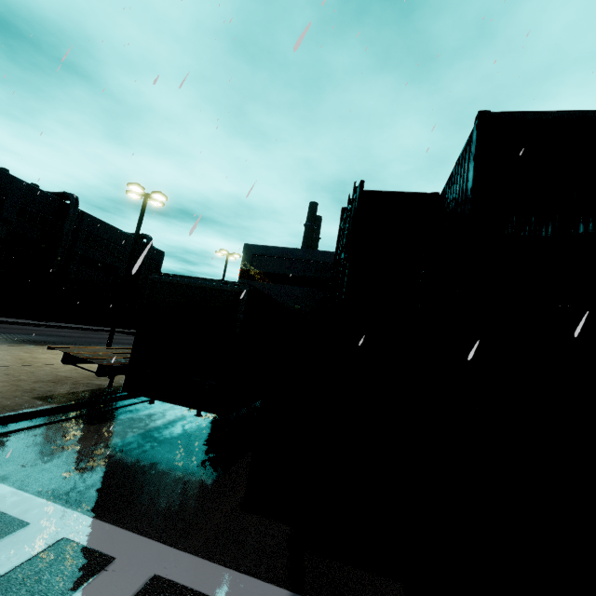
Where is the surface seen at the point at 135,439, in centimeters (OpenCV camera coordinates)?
(-402, 349, 736)

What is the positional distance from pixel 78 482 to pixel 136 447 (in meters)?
1.77

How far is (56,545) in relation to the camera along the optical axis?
12.3 feet

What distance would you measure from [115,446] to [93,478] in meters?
1.48

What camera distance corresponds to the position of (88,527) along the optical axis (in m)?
4.14

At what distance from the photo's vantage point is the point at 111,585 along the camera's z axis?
333 centimetres

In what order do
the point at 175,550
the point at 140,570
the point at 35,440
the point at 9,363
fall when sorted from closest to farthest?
the point at 140,570 → the point at 175,550 → the point at 35,440 → the point at 9,363

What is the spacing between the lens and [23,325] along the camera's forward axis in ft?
98.4

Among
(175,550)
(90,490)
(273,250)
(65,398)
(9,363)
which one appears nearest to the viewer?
(175,550)

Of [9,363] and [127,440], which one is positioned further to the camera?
[9,363]

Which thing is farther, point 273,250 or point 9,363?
point 273,250

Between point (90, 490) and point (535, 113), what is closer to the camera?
point (90, 490)

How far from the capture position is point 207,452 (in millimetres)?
7301

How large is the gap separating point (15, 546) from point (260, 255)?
25120 mm

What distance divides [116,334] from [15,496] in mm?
38518

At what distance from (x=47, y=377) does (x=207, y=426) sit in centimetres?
651

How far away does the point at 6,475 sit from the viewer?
5.03 metres

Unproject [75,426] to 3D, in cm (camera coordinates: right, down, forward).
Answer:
(-558, 324, 749)

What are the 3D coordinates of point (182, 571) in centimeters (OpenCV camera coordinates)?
(-143, 337, 367)

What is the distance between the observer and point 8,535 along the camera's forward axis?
3.79m

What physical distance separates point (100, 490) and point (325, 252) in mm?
23177

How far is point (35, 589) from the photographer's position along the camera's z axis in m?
3.14

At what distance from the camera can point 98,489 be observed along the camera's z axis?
5.07m
